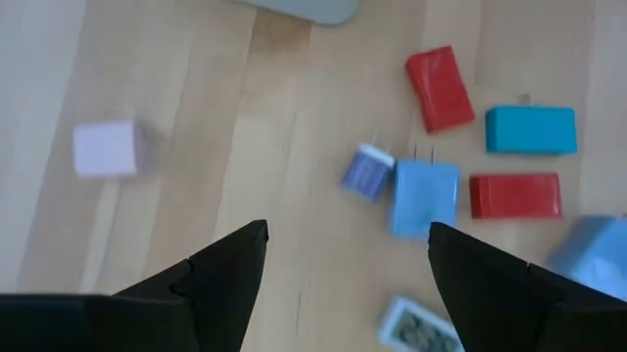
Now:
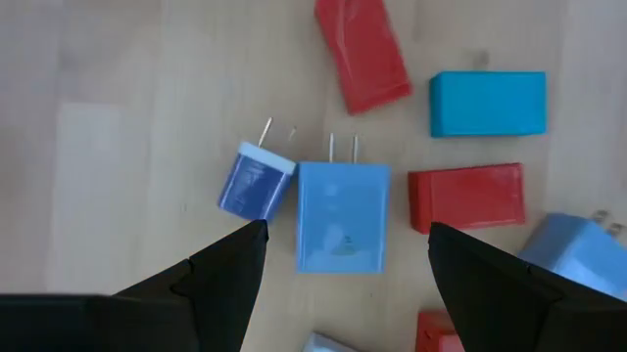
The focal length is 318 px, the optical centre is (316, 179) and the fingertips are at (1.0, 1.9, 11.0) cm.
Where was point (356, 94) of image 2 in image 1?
[435, 118]
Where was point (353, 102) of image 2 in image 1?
[431, 124]
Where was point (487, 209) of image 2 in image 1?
[531, 206]
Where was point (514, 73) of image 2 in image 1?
[550, 108]
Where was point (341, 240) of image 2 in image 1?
[425, 216]
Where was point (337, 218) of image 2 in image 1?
[423, 200]
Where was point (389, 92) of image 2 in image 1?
[458, 119]
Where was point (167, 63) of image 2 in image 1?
[306, 92]
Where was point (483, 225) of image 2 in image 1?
[529, 218]
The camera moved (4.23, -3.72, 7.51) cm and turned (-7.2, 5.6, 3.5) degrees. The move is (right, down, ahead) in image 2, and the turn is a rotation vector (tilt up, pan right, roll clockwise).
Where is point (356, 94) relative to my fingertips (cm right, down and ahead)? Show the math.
Match in image 1: (435, 118)
Lens distortion: small
With the camera's turn undone = (435, 118) rotated by (7.2, -5.6, -3.5) degrees = (399, 72)
Parallax in x = 399 - 356 = 43 px
Pixels from centre = 399 - 316 = 83 px
Depth = (focal length · move right - pixels from centre · move ahead) / parallax = (318 · 4.23 - 83 · 7.51) / 43 = (1345.14 - 623.33) / 43 = 721.81 / 43 = 16.8 cm
Right of the camera = (x - centre x) · depth / focal length = (356 - 316) · 16.8 / 318 = 2.1 cm
Down from the camera = (y - centre y) · depth / focal length = (94 - 179) · 16.8 / 318 = -4.5 cm
From the fingertips = (right, down, depth) - fingertips = (2.1, -4.5, 16.8) - (1.0, 1.9, 11.0) = (1.1, -6.4, 5.8) cm
Between the fingers? no
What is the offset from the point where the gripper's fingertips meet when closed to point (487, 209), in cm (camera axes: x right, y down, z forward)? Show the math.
Match in image 1: (531, 206)
Lens distortion: small
With the camera's turn undone = (531, 206) rotated by (7.2, -5.6, -3.5) degrees = (488, 154)
Parallax in y = 154 - 209 = -55 px
Pixels from centre = 154 - 179 = -25 px
Depth = (focal length · move down - pixels from centre · move ahead) / parallax = (318 · (-3.72) - (-25) · 7.51) / (-55) = (-1182.96 - (-187.75)) / (-55) = -995.21 / (-55) = 18.1 cm
Right of the camera = (x - centre x) · depth / focal length = (487 - 316) · 18.1 / 318 = 9.7 cm
Down from the camera = (y - centre y) · depth / focal length = (209 - 179) · 18.1 / 318 = 1.7 cm
From the fingertips = (right, down, depth) - fingertips = (9.7, 1.7, 18.1) - (1.0, 1.9, 11.0) = (8.7, -0.2, 7.1) cm
Between the fingers? no
